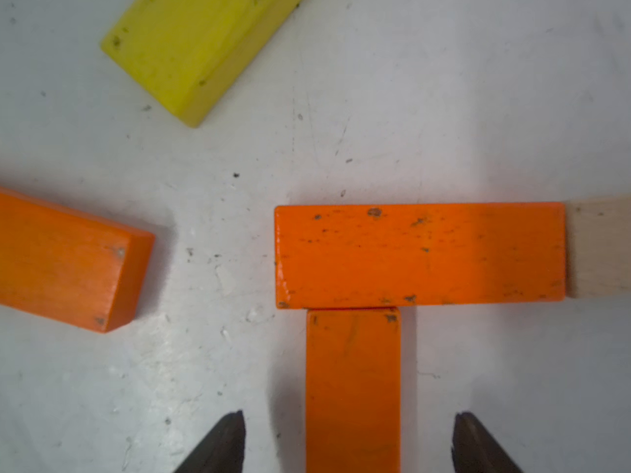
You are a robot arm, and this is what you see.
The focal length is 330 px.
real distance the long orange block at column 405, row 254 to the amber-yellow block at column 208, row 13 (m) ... 0.08
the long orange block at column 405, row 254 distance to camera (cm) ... 10
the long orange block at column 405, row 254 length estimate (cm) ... 9
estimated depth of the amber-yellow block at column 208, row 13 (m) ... 0.09
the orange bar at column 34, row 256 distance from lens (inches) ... 4
